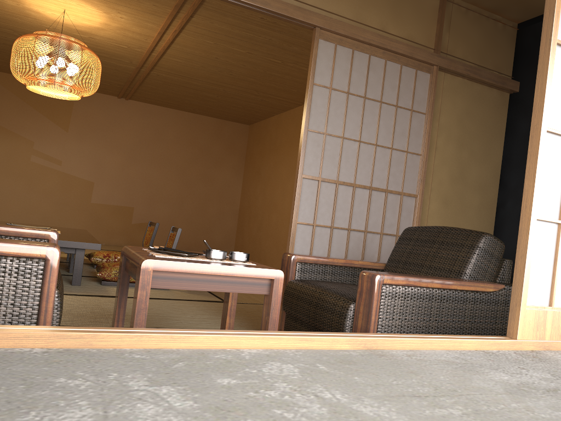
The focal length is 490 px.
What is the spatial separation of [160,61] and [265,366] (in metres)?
5.62

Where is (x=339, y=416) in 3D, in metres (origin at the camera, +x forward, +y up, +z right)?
(0.78, -0.31, 0.10)

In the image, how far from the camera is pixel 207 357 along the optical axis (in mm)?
1020

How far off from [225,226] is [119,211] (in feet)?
6.32

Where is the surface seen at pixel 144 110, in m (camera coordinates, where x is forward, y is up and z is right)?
(8.38, 1.89, -2.34)

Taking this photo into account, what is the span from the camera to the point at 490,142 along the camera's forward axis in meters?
3.80

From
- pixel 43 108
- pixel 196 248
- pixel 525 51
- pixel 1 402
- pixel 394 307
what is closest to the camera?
pixel 1 402

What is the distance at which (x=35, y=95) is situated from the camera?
25.2ft

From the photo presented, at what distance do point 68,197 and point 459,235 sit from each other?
7.02 meters

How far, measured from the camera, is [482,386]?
3.45 feet

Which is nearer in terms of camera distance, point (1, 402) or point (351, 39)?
point (1, 402)

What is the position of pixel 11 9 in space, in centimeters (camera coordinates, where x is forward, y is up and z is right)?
(488, 212, -271)

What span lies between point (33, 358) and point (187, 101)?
743cm

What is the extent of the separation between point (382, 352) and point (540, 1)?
335 cm

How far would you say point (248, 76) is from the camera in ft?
20.1

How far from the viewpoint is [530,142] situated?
1.56 meters

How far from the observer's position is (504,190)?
416 centimetres

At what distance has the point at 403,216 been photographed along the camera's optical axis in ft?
14.5

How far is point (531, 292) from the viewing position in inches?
146

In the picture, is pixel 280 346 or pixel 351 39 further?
pixel 351 39

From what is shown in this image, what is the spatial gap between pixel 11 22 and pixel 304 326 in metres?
4.94

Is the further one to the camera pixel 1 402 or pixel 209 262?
pixel 209 262

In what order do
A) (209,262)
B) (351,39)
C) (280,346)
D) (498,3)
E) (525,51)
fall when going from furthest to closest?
(525,51)
(498,3)
(351,39)
(209,262)
(280,346)
